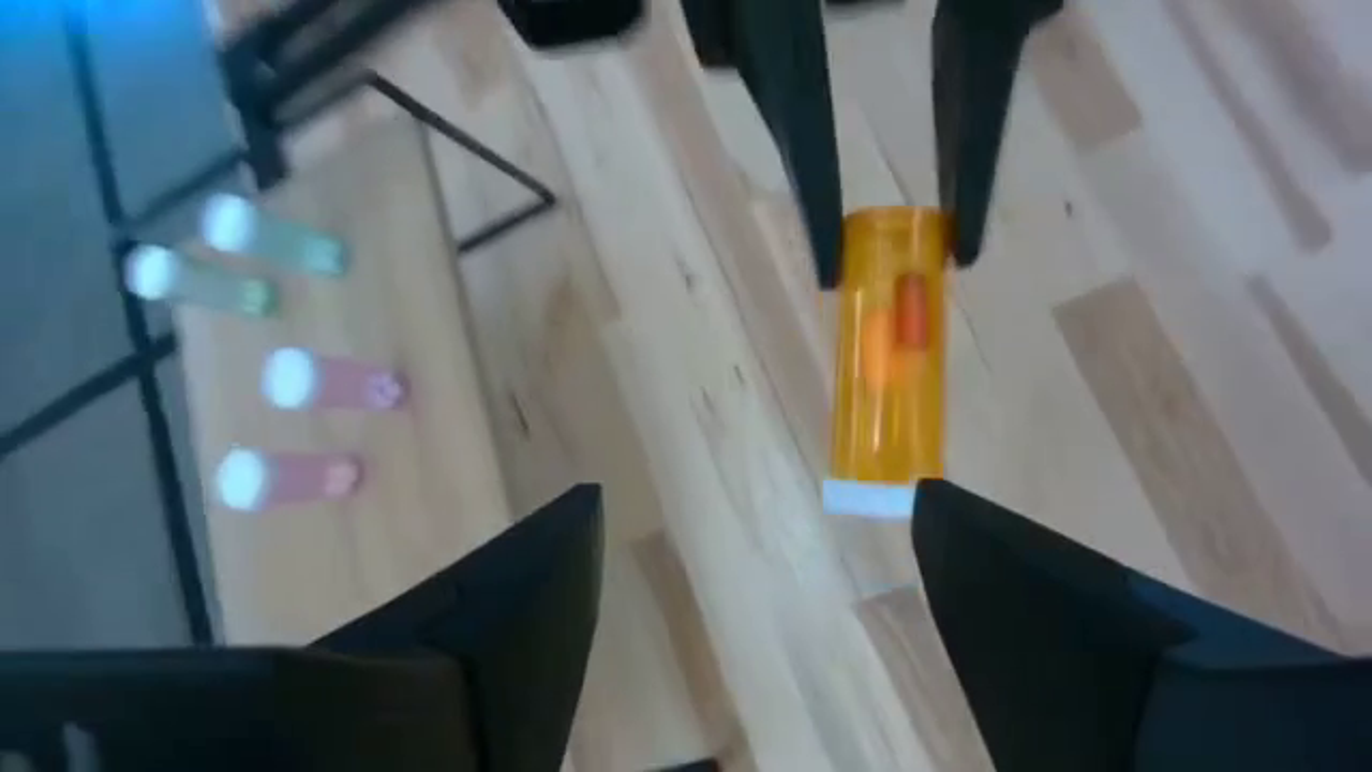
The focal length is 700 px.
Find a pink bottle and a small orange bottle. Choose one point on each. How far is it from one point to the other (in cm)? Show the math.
Pink bottle: pixel (311, 382), depth ≈ 30.3 cm
Small orange bottle: pixel (888, 395), depth ≈ 13.4 cm
Difference in the image plane ≈ 20.5 cm
Depth difference = 30.3 − 13.4 = 16.9 cm
Straight-line distance = √(difference in the image plane² + depth difference²) = √(20.5² + 16.9²) = 26.6 cm
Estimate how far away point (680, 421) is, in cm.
46.2
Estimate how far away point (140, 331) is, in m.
1.932
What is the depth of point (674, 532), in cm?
45.5
